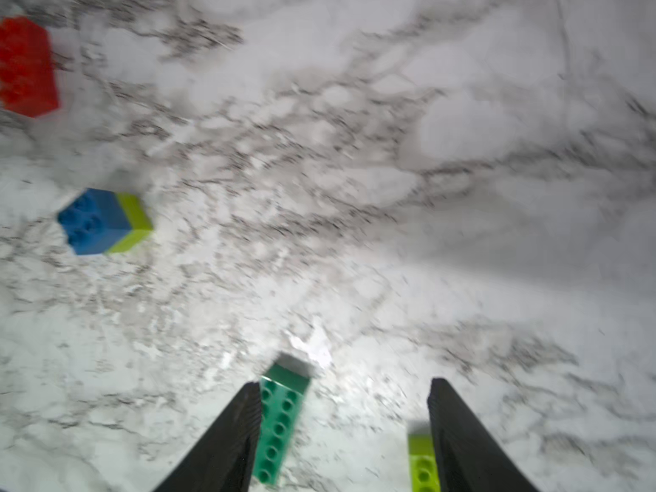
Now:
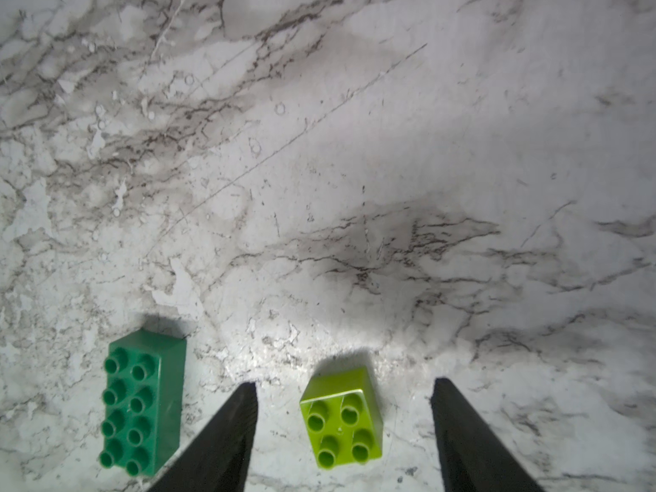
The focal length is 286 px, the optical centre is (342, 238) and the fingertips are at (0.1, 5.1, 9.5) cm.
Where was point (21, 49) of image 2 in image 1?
[224, 125]
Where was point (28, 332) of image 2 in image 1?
[173, 340]
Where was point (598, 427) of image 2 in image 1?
out of view
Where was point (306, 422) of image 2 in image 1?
[414, 473]
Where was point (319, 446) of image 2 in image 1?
out of view
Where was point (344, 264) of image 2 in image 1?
[453, 355]
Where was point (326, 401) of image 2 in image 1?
[428, 460]
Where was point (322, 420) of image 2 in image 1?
[429, 475]
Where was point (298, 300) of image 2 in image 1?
[410, 373]
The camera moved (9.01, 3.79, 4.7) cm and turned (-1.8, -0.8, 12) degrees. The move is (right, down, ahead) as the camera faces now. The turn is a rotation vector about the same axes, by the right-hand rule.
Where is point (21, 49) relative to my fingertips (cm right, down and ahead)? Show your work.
Match in image 1: (224, 125)
Lens distortion: small
Without the rotation = (224, 125) rotated by (1.8, 0.8, -12) degrees = (205, 142)
Shift in x = 205 − 21 = 184 px
Pixels from centre = 205 − 342 = -137 px
Depth = (focal length × move right − pixels from centre × move ahead) / shift = (286 × 9.01 − (-137) × 4.7) / 184 = (2576.86 − (-643.9)) / 184 = 3220.76 / 184 = 17.5 cm
Right of the camera ≈ -19.8 cm
Down from the camera ≈ -10.8 cm
From the fingertips = (right, down, depth) − fingertips = (-19.8, -10.8, 17.5) − (0.1, 5.1, 9.5) = (-19.9, -15.9, 8.0) cm
Would closing now pinch that exact spot? no
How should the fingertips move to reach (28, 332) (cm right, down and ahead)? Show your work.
Match in image 1: (173, 340)
Lens distortion: small
Without the rotation = (173, 340) rotated by (1.8, 0.8, -12) degrees = (204, 361)
Shift in x = 204 − 28 = 176 px
Pixels from centre = 204 − 342 = -138 px
Depth = (focal length × move right − pixels from centre × move ahead) / shift = (286 × 9.01 − (-138) × 4.7) / 176 = (2576.86 − (-648.6)) / 176 = 3225.46 / 176 = 18.3 cm
Right of the camera ≈ -20.2 cm
Down from the camera ≈ 5.7 cm
From the fingertips = (right, down, depth) − fingertips = (-20.2, 5.7, 18.3) − (0.1, 5.1, 9.5) = (-20.3, 0.6, 8.8) cm
Would closing now pinch that exact spot? no
